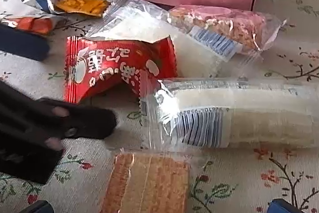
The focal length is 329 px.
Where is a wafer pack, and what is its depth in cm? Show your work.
Position in the image: (145, 198)
Edge pixels: (107, 184), (187, 201)
Size in pixels = sqrt((187 - 107)^2 + (201 - 184)^2) = 82 px
Physical size: about 3.5 cm
Depth = focal length * physical size / size in pixels = 329 * 3.5 / 82 = 14.0 cm
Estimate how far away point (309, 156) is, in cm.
17.5
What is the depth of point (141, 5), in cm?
23.9
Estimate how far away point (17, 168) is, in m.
0.117
